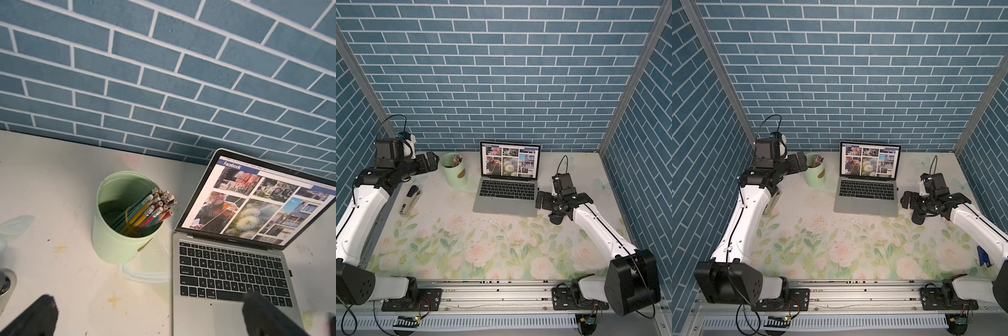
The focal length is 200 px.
Measured only along the gripper's pointing direction, how far away from the fingertips is the pencil cup at pixel x=118, y=239 (meters)?
0.151 metres
How far left or right should I steer the arm to line up with the pencil cup at pixel x=118, y=239 (meters)?
left by 0.044 metres
